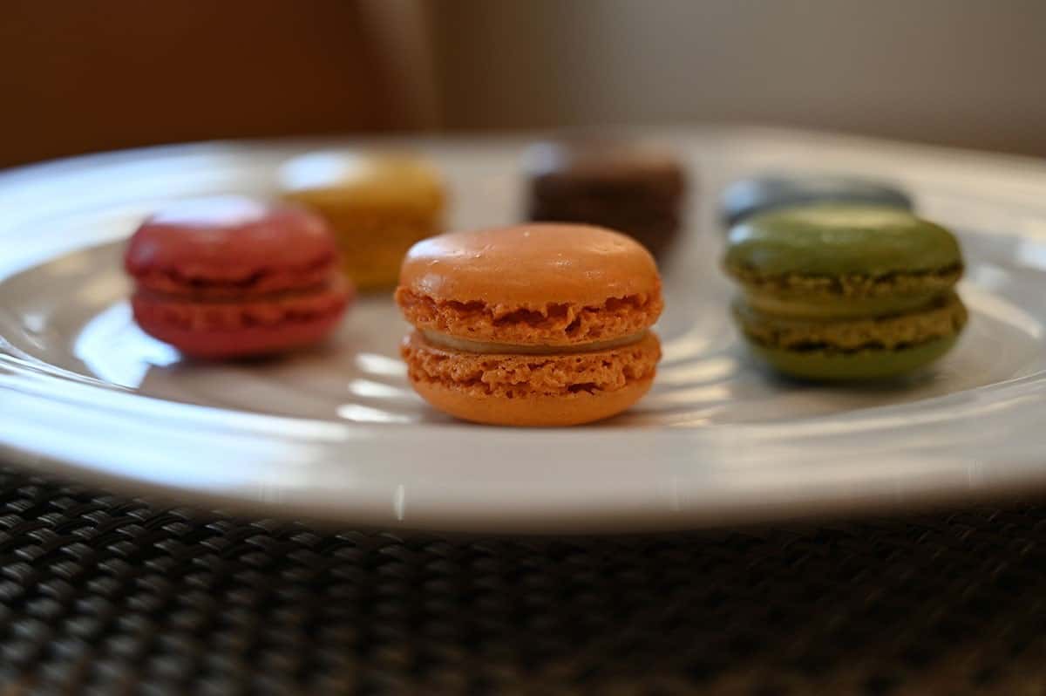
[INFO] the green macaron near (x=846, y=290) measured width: 5 cm
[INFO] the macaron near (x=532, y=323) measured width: 4 cm
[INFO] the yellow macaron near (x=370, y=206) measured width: 4 cm
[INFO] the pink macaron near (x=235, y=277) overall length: 5 cm
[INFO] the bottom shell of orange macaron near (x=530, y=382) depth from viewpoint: 27 cm
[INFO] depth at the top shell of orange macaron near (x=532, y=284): 27 cm
